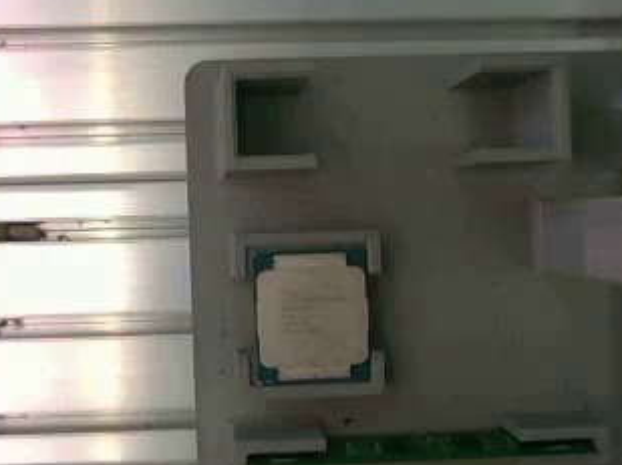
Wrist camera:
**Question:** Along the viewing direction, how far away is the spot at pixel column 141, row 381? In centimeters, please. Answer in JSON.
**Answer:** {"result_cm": 32.7}

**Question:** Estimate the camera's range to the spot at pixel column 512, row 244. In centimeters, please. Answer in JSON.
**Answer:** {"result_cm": 33.8}

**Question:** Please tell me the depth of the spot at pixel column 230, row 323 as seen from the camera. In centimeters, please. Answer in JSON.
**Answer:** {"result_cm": 32.3}

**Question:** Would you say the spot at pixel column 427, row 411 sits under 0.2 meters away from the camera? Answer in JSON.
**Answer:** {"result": false}

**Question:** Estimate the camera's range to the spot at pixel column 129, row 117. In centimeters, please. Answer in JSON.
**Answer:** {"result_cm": 32.3}

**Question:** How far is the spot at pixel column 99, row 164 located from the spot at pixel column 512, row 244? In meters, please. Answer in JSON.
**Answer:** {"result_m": 0.173}

